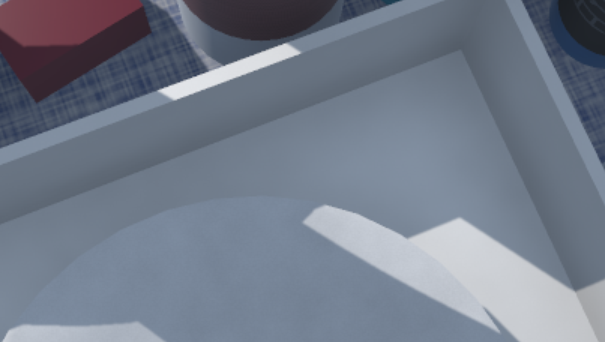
Input: How long would a straight line from the point at (334, 233) to the block at (68, 24) be?
[A] 14.2 centimeters [B] 24.6 centimeters [C] 42.4 centimeters
Output: A
Input: Looking at this photo, what's the depth of the block at (68, 24)?
[A] 64.9 centimeters [B] 26.5 centimeters [C] 41.5 centimeters
Output: C
Input: What's the as-the-crow-flies distance from the point at (332, 204) to the point at (395, 269)?
[A] 4.4 centimeters [B] 2.6 centimeters
Output: A
Input: the camera and the point at (66, 90) less than 19 centimeters apart?
[A] No [B] Yes
Output: A
Input: Checking: how far is the point at (334, 233) from my camera right now?
[A] 40.4 centimeters [B] 73.6 centimeters
Output: A
Input: What is the distance between the camera and the point at (114, 152)?
[A] 54.9 centimeters [B] 39.0 centimeters
Output: B
